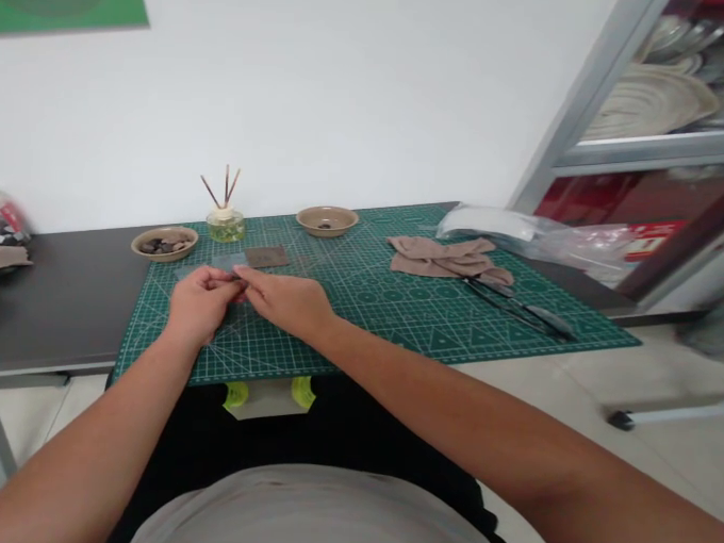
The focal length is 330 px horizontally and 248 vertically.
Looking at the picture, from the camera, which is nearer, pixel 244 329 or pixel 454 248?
pixel 244 329

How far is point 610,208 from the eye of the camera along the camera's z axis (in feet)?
5.963

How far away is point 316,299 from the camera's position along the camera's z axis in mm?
387

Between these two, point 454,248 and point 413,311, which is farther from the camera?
point 454,248

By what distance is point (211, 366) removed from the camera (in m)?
0.364

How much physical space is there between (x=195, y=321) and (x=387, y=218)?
50.1 centimetres

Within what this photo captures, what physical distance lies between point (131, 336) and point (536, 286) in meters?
0.558

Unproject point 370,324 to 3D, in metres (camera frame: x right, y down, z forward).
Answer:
(0.007, 0.089, 0.456)

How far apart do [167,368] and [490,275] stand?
45.7cm

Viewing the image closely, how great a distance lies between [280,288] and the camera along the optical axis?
37.0cm

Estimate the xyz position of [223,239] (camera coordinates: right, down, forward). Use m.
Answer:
(-0.249, -0.075, 0.568)

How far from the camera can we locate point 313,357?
40.0 centimetres

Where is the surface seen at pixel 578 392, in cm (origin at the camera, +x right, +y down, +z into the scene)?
(61.8, 47.7, 133.1)

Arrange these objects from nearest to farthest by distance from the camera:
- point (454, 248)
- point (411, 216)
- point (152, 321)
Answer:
point (152, 321), point (454, 248), point (411, 216)

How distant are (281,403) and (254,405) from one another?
0.081 metres

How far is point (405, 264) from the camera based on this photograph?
0.566 metres

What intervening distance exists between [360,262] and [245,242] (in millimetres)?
210

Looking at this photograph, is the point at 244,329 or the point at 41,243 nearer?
the point at 244,329

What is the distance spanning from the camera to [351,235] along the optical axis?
0.643 m

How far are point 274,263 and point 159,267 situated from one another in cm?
19.5

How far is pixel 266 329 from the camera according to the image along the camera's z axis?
1.372ft

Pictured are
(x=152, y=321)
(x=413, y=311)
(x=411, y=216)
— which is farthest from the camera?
(x=411, y=216)

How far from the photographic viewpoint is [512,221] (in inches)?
26.06
